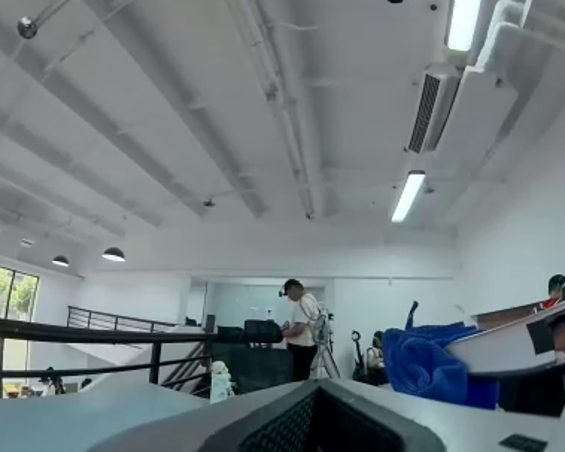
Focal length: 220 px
Point column 187, row 88 and point column 207, row 175: how much farther off is the second one?

1.64 meters

How far does point column 348, row 139 lie from the point of view of this shot?

2.98 meters

How much farther into the scene does point column 169, row 322 lie than point column 310, row 120?

1.90 meters

Which one's further back, point column 127, row 228 or point column 355, row 242?

point column 127, row 228

What's the 3D distance point column 127, row 228 to point column 355, row 242?

5.88 meters

What is the true 3D distance from point column 187, row 88 to point column 310, row 120?

1.53 meters

